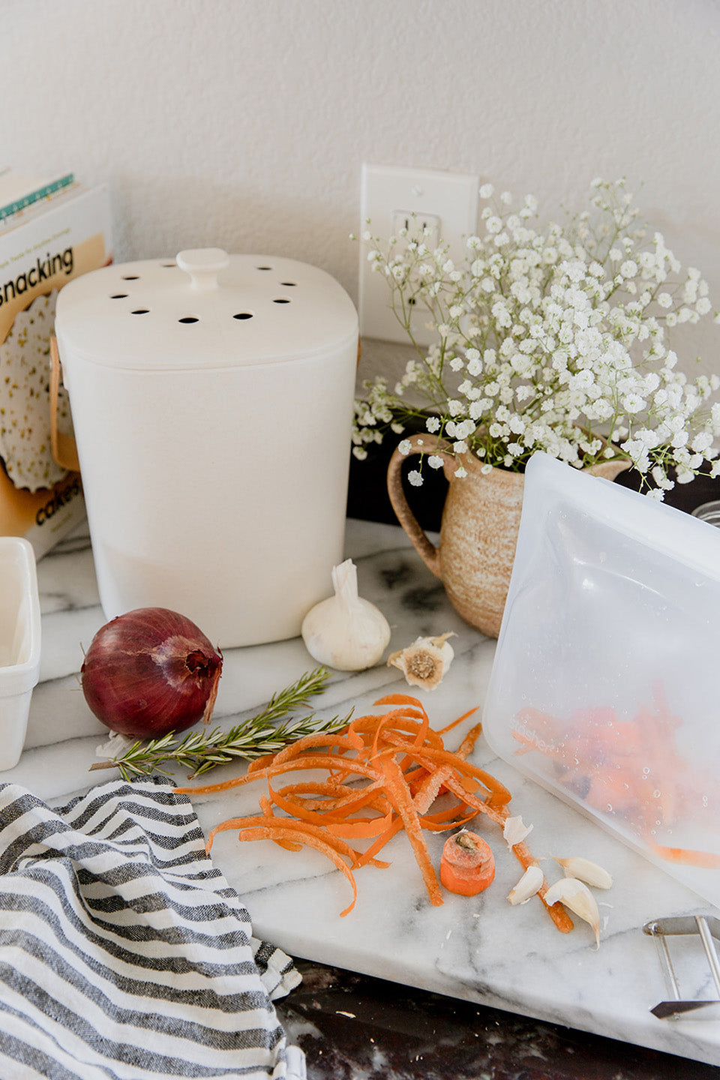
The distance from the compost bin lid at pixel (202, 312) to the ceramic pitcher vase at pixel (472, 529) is 20.4 cm.
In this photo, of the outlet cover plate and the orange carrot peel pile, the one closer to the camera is the orange carrot peel pile.
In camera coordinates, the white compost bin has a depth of 82.9 cm.
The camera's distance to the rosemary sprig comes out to 83.0 cm.
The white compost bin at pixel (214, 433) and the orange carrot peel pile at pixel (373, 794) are 21.9 cm apart.
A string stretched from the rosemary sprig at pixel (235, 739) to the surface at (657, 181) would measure 41.0 cm.
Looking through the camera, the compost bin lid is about 83.8 cm away.
